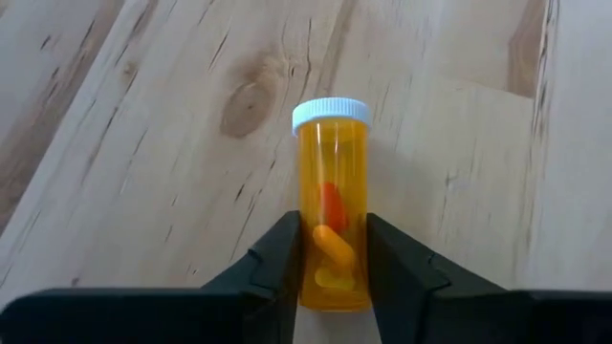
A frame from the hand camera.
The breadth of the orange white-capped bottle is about 0.02 meters.
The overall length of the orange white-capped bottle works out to 0.06 meters.
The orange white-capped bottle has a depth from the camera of 0.09 meters.
